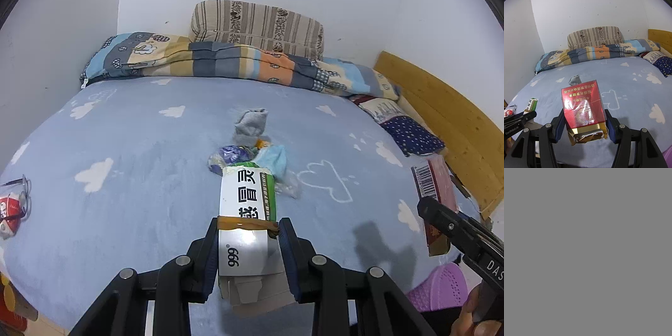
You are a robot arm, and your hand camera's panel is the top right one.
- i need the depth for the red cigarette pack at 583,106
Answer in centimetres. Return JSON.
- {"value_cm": 10.2}
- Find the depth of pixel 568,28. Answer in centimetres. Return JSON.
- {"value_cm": 101.0}
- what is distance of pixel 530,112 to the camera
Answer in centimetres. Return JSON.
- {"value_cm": 15.0}
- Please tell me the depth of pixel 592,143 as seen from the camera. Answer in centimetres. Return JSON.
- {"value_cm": 20.7}
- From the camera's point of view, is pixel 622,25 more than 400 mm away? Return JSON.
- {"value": true}
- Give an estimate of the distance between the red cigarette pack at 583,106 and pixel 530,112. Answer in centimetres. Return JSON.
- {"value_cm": 15.4}
